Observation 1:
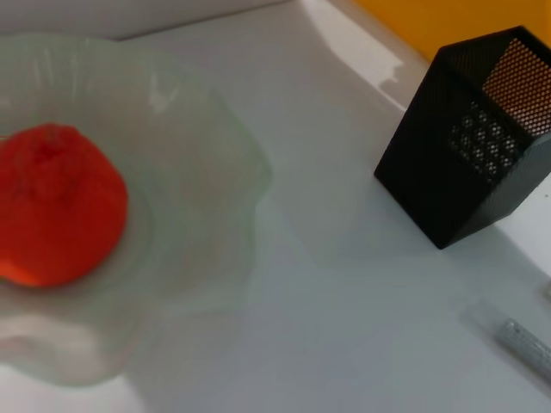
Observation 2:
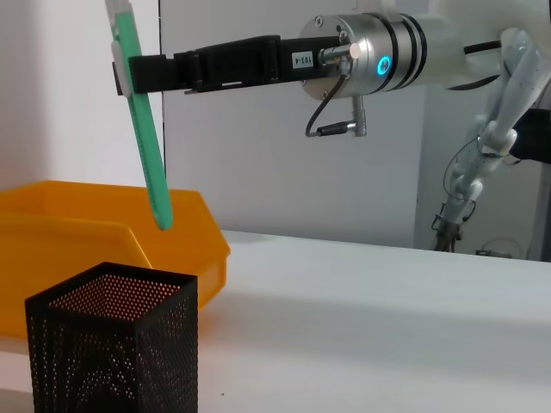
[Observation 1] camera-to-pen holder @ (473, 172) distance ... 0.293 metres
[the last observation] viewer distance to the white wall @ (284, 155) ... 0.816 metres
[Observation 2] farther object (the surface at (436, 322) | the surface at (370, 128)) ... The surface at (370, 128)
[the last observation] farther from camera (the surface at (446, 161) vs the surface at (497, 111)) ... The surface at (446, 161)
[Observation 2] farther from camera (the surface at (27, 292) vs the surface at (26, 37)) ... The surface at (26, 37)
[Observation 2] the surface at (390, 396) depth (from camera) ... 0.399 metres
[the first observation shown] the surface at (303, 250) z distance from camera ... 0.323 metres
